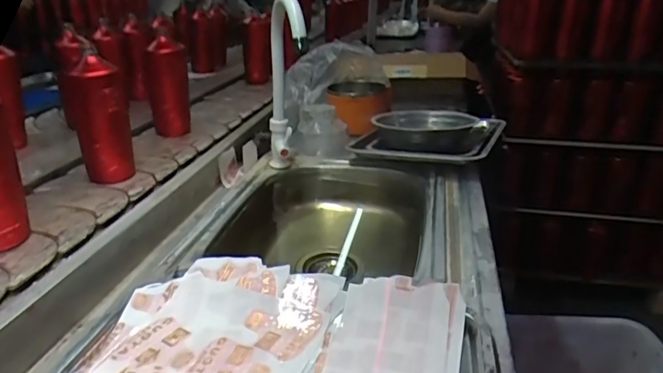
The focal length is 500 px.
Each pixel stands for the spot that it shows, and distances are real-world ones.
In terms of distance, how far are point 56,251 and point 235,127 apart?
543 mm

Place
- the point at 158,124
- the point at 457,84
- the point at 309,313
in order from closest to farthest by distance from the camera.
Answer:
the point at 309,313 → the point at 158,124 → the point at 457,84

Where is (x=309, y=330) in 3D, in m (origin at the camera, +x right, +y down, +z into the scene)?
(-0.023, 0.146, 0.509)

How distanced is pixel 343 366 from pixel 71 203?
19.66 inches

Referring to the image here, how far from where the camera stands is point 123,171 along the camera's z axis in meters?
0.82

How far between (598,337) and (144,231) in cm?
103.8

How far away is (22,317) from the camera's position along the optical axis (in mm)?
492

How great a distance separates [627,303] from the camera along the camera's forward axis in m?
1.71

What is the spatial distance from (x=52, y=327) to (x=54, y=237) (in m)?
0.16

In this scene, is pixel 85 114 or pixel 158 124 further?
pixel 158 124

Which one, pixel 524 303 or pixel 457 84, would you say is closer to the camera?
pixel 457 84

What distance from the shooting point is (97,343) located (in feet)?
1.60

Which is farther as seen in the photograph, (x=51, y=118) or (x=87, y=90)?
(x=51, y=118)

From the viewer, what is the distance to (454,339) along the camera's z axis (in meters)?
0.48

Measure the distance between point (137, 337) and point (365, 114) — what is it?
2.387 ft

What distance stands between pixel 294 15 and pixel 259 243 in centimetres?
47.0

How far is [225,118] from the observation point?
1.15 metres

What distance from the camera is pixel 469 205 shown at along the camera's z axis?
780 mm

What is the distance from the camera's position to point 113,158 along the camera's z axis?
2.642 ft

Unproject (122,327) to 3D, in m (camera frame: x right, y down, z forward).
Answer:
(-0.213, 0.144, 0.510)

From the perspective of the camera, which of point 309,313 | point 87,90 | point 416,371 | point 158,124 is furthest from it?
point 158,124

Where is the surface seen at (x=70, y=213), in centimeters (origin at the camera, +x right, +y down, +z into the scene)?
(-37.0, 3.9, 70.5)

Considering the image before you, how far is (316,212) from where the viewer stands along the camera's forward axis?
875 mm
